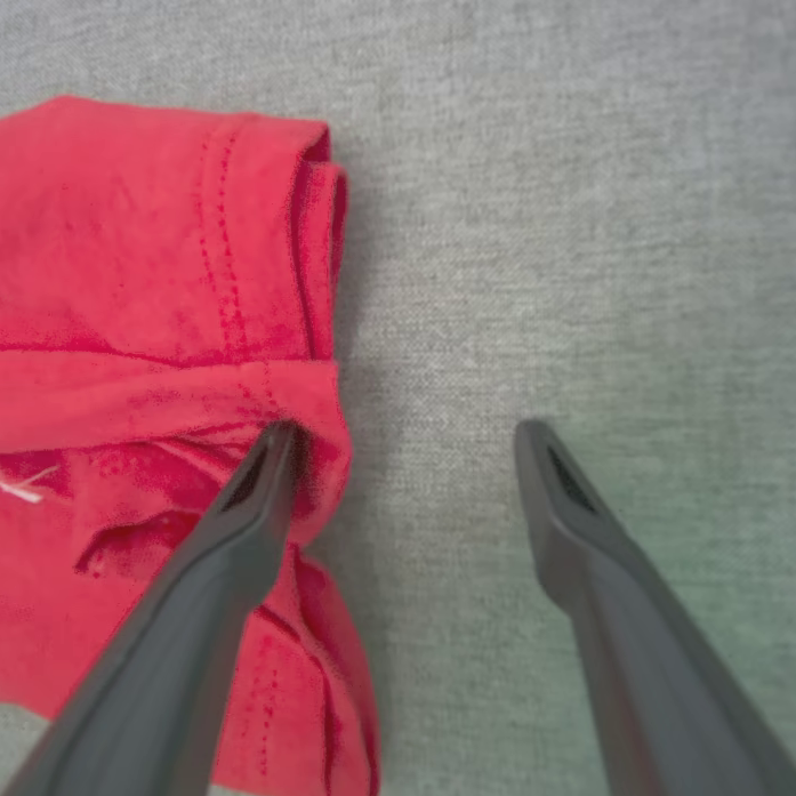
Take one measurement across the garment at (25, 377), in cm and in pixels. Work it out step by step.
Actual span ≈ 13.7 cm
Opposite edges: (25, 111), (25, 707)
Apparent span = 707 − 111 = 596 px
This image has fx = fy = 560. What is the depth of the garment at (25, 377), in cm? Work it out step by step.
Depth = focal length × actual span ÷ apparent span = 560 × 13.7 ÷ 596 = 12.9 cm
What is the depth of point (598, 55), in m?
0.10
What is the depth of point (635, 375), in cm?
10.0
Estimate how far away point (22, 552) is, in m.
0.13
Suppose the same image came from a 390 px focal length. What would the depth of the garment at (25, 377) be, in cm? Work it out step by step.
Depth = focal length × actual span ÷ apparent span = 390 × 13.7 ÷ 596 = 9.0 cm
